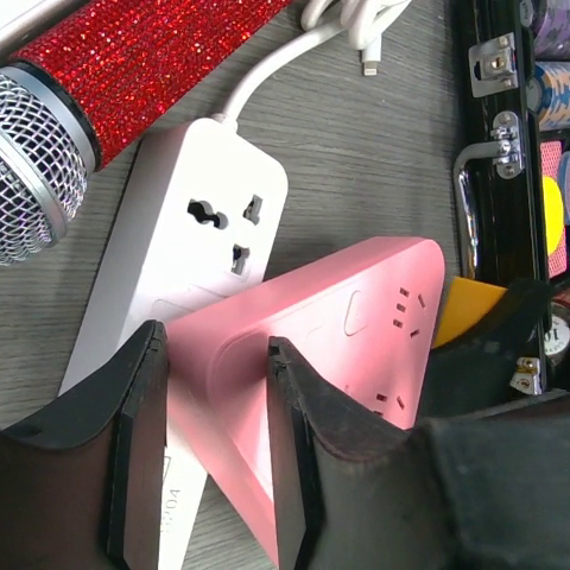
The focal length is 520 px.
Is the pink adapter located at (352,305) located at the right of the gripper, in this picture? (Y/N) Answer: Y.
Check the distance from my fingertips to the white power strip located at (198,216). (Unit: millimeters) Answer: 50
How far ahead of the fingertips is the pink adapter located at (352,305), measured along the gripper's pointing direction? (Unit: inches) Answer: 1.1
